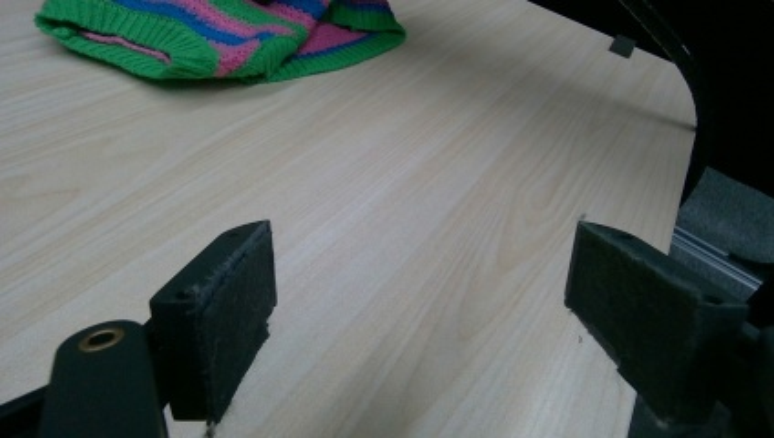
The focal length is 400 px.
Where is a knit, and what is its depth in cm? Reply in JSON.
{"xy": [256, 41], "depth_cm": 24.0}
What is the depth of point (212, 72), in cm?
22.2
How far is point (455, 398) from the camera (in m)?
0.14
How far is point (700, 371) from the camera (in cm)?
6.6
